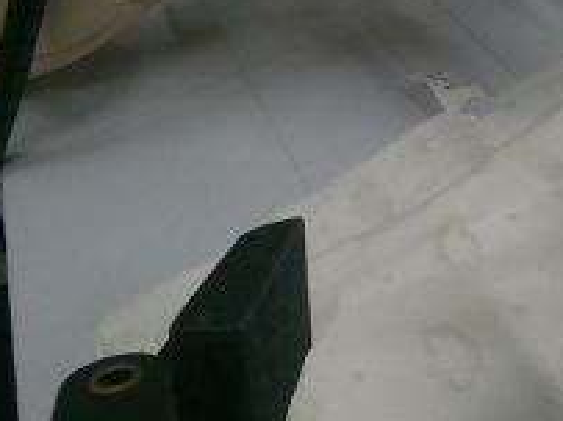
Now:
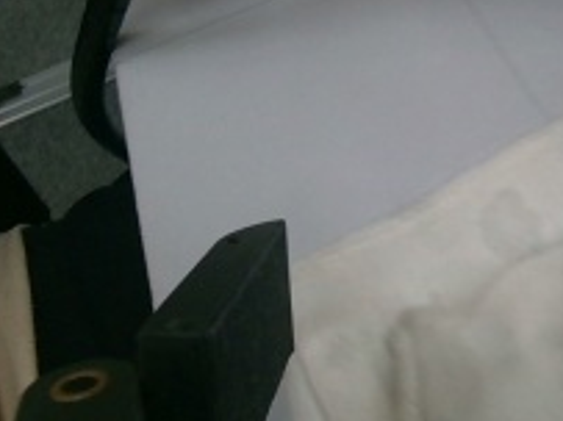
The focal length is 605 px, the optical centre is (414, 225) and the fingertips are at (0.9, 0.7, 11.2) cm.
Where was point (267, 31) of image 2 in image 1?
[123, 145]
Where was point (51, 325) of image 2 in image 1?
out of view
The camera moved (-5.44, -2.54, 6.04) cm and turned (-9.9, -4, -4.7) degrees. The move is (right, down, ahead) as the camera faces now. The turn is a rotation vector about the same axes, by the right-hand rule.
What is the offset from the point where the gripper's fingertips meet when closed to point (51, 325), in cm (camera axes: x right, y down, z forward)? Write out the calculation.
Same point in image 1: out of view, so can't triangulate
Depth by eye ≈ 23.8 cm
Right of the camera = (x − centre x) × depth / focal length = (51 − 414) × 23.8 / 605 = -14.3 cm
Down from the camera = (y − centre y) × depth / focal length = (325 − 225) × 23.8 / 605 = 3.9 cm
From the fingertips = (right, down, depth) − fingertips = (-14.3, 3.9, 23.8) − (0.9, 0.7, 11.2) = (-15.2, 3.2, 12.6) cm
Would closing now pinch that exact spot? no
